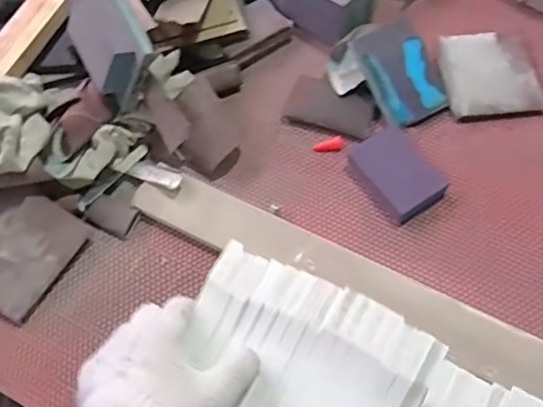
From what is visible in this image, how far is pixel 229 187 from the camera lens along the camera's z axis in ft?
2.156

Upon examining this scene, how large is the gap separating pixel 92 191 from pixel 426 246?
1.273 ft

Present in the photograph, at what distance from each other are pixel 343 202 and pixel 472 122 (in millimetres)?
184

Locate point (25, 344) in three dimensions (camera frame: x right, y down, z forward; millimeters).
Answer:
(-259, 149, 584)

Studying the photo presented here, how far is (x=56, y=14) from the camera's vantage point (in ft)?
2.115

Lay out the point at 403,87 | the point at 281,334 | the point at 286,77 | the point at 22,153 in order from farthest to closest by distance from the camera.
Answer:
the point at 286,77
the point at 403,87
the point at 22,153
the point at 281,334

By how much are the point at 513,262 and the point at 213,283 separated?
34.9 centimetres

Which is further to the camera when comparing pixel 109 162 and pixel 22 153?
pixel 109 162

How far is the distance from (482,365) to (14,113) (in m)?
0.538

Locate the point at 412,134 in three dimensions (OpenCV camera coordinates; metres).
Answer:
(0.170, -0.084, 0.668)

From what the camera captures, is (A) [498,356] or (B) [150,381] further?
(A) [498,356]

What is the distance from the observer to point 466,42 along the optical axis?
2.270 ft

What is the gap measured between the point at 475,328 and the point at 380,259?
128 millimetres

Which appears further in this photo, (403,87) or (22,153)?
(403,87)

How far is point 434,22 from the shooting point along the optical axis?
0.733 meters

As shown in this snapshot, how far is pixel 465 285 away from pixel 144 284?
0.353m

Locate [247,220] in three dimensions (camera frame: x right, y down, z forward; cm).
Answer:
(-2.7, 1.9, 60.2)

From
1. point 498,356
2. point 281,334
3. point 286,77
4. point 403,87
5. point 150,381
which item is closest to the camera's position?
point 150,381

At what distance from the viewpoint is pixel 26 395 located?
0.554m

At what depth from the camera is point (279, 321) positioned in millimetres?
436

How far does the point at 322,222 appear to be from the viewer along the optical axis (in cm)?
63.6

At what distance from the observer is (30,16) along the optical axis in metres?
0.646

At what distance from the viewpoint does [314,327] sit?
0.430 metres
